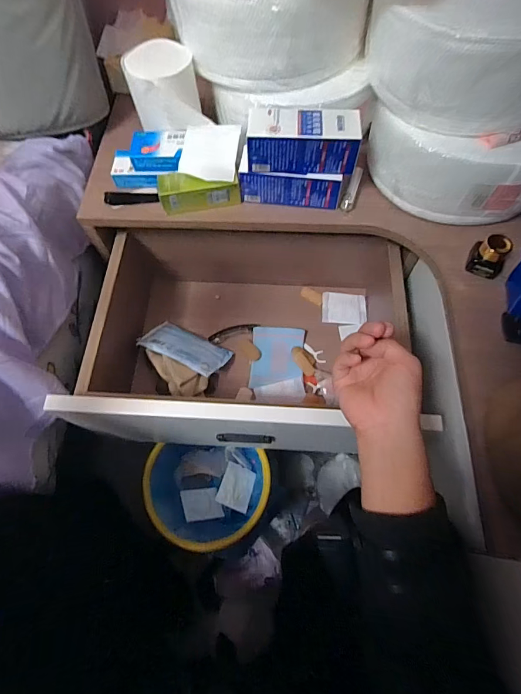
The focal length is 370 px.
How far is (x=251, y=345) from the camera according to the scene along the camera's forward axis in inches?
26.06

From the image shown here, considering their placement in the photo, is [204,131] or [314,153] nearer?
[314,153]

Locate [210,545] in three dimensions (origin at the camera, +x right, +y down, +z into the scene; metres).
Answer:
(-0.080, 0.319, 0.597)

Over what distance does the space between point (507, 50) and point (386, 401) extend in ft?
1.158

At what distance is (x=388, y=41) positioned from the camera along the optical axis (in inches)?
16.10

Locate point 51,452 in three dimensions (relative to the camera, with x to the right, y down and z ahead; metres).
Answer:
(-0.310, 0.157, 0.553)

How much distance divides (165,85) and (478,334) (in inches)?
19.25

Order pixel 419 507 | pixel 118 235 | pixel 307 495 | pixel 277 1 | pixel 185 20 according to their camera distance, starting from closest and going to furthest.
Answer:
pixel 419 507
pixel 277 1
pixel 185 20
pixel 118 235
pixel 307 495

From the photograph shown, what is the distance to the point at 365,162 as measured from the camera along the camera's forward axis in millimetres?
552

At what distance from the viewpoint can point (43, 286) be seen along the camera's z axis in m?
0.502

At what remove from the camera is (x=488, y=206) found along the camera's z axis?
47.2 cm

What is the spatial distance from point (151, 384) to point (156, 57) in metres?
0.477

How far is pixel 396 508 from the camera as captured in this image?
31.2 centimetres

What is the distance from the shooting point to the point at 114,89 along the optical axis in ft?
2.073

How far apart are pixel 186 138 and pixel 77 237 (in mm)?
225

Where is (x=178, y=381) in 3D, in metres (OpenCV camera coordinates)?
(-0.127, 0.054, 0.573)

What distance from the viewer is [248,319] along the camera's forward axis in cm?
69.3

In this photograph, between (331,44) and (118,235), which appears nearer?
(331,44)

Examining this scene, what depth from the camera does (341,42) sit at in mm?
466

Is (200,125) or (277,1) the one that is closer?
(277,1)

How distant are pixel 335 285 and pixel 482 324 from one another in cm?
30.8

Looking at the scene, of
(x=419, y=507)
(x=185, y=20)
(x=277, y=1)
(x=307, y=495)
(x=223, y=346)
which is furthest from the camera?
(x=307, y=495)

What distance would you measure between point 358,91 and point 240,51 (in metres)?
0.159
